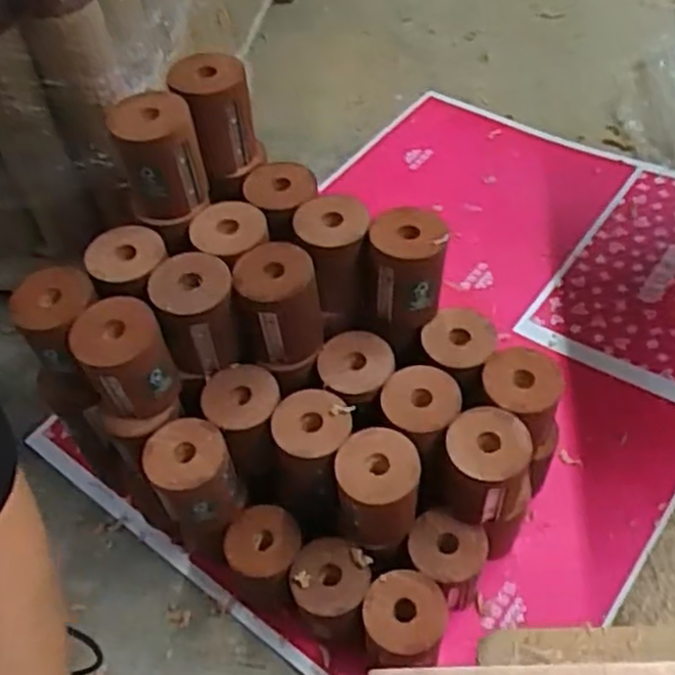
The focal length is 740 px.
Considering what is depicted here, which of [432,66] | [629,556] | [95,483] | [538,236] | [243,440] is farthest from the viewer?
[432,66]

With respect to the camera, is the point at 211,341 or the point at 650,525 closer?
the point at 211,341

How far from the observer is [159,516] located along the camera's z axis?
33.91 inches

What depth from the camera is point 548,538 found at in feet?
2.75

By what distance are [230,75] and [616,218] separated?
2.142 feet

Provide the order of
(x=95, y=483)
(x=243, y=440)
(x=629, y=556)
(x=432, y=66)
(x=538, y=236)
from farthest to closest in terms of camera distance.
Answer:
(x=432, y=66) > (x=538, y=236) > (x=95, y=483) > (x=629, y=556) > (x=243, y=440)

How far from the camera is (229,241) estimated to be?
29.12 inches

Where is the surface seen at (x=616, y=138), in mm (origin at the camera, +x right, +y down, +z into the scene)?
(476, -340, 1267)

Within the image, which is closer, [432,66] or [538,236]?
[538,236]

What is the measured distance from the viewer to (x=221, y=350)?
29.02 inches

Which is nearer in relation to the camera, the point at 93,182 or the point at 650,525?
the point at 650,525

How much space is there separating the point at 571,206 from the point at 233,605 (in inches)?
30.58

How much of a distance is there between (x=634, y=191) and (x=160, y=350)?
81.3 centimetres

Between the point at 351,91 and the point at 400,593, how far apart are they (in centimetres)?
101.4

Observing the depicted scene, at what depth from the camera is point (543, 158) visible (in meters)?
1.23

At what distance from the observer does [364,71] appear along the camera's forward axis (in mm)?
1474

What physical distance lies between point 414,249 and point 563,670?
40.3 centimetres

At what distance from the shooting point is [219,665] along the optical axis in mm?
774

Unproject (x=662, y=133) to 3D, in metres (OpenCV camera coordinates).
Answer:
(0.550, -0.346, 1.255)

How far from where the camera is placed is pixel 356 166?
123.8 cm

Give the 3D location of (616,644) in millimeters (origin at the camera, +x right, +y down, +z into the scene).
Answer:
(172, 190, 458)

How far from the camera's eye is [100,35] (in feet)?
2.67

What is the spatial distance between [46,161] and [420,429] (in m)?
0.54
